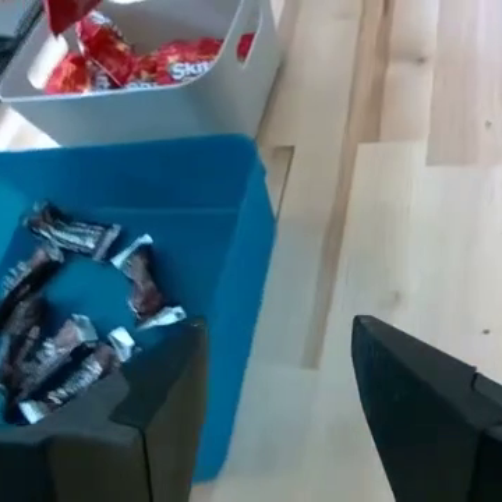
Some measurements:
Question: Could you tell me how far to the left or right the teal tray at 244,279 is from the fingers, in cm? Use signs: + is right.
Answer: -0.9

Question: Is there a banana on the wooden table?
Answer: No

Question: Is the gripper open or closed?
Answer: Open

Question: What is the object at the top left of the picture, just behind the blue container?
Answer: A whitish bin holding red packets

